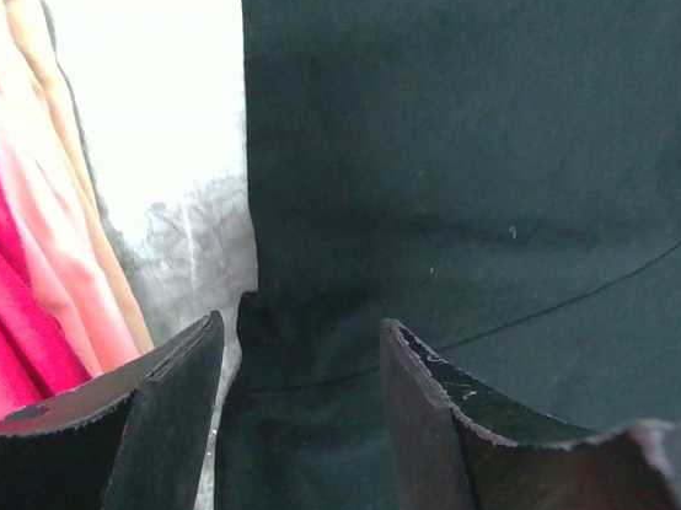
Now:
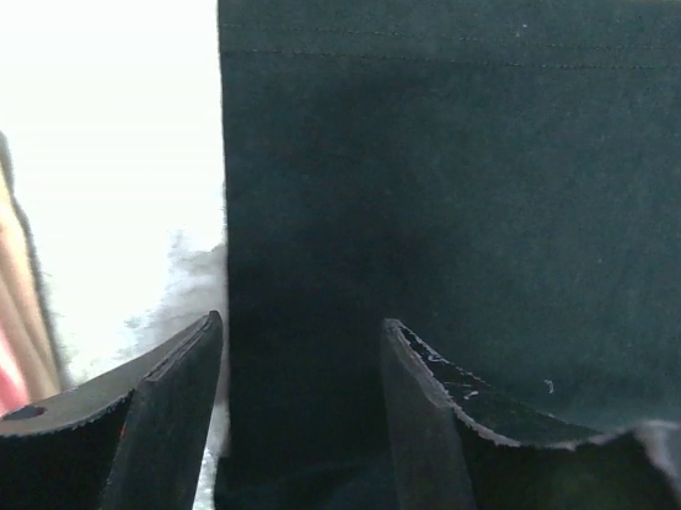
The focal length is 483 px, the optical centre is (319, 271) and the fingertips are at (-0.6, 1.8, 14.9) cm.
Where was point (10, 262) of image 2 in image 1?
[59, 115]
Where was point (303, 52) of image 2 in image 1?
out of view
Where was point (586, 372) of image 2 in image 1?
[541, 222]
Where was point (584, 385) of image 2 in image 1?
[539, 232]
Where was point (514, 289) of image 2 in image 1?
[484, 153]
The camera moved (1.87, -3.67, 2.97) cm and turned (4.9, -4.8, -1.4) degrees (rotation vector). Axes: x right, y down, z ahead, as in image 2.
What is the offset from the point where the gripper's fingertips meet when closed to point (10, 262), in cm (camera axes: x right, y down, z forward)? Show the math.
In image 1: (59, 115)
Lens distortion: small
With the camera's turn undone = (59, 115) rotated by (-4.9, 4.8, 1.4) degrees = (117, 159)
Shift in x = 117 - 10 = 107 px
Pixels from centre = 117 - 319 = -202 px
Depth = (focal length × move right - pixels from centre × move ahead) / shift = (483 × 1.87 - (-202) × 2.97) / 107 = (903.21 - (-599.94)) / 107 = 1503.15 / 107 = 14.0 cm
Right of the camera = (x - centre x) × depth / focal length = (10 - 319) × 14.0 / 483 = -9.0 cm
Down from the camera = (y - centre y) × depth / focal length = (262 - 271) × 14.0 / 483 = -0.3 cm
From the fingertips = (right, down, depth) - fingertips = (-9.0, -0.3, 14.0) - (-0.6, 1.8, 14.9) = (-8.4, -2.1, -0.9) cm
Between the fingers? no
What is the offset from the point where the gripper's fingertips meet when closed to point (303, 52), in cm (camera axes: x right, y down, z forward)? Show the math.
In image 1: out of view, so can't triangulate
Estimated depth ≈ 14.6 cm
Right of the camera = (x - centre x) × depth / focal length = (303 - 319) × 14.6 / 483 = -0.5 cm
Down from the camera = (y - centre y) × depth / focal length = (52 - 271) × 14.6 / 483 = -6.6 cm
From the fingertips = (right, down, depth) - fingertips = (-0.5, -6.6, 14.6) - (-0.6, 1.8, 14.9) = (0.1, -8.4, -0.3) cm
Between the fingers? no
